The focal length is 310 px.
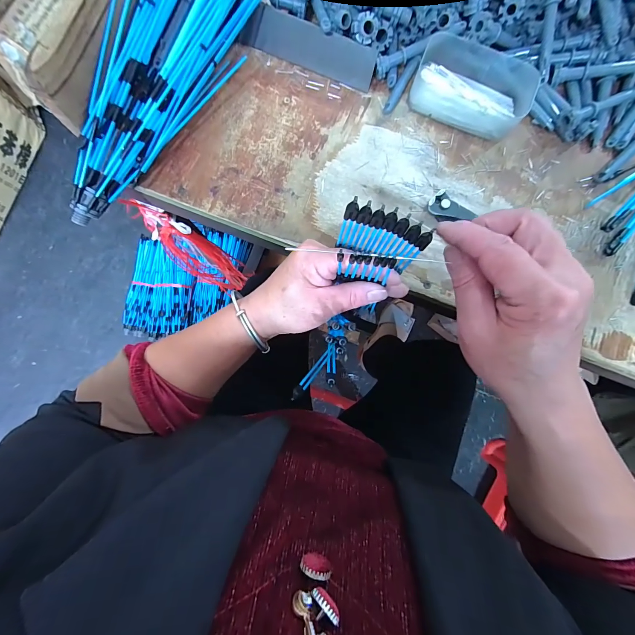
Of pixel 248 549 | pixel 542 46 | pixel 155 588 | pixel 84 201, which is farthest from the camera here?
pixel 542 46

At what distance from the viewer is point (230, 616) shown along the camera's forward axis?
0.398ft

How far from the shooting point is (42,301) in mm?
1107

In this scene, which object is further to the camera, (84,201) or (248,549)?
(84,201)

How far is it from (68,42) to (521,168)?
0.444 metres

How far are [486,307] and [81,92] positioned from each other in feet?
1.234

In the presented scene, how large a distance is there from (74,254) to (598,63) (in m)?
1.490

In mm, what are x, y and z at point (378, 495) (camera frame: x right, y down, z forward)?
(41, 119, 206)

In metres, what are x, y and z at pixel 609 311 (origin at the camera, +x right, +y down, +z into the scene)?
(0.312, -0.007, 0.329)

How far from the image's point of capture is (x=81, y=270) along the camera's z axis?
1.131m

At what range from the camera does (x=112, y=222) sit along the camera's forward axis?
1169 mm

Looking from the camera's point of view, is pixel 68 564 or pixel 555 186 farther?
pixel 555 186

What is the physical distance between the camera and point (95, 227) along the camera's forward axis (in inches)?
46.10

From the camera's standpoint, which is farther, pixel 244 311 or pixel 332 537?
pixel 244 311

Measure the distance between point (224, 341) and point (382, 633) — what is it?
194 mm

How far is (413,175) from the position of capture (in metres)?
0.335

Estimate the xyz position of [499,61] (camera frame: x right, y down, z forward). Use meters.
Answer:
(0.198, -0.278, 0.334)

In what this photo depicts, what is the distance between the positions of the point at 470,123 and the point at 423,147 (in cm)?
5.4

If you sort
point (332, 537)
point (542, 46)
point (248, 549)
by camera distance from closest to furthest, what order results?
point (248, 549) < point (332, 537) < point (542, 46)

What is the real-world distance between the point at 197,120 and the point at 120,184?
10.8 centimetres

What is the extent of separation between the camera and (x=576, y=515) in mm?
200

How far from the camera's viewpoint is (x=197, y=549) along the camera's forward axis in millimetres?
131

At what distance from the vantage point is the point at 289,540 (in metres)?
0.153
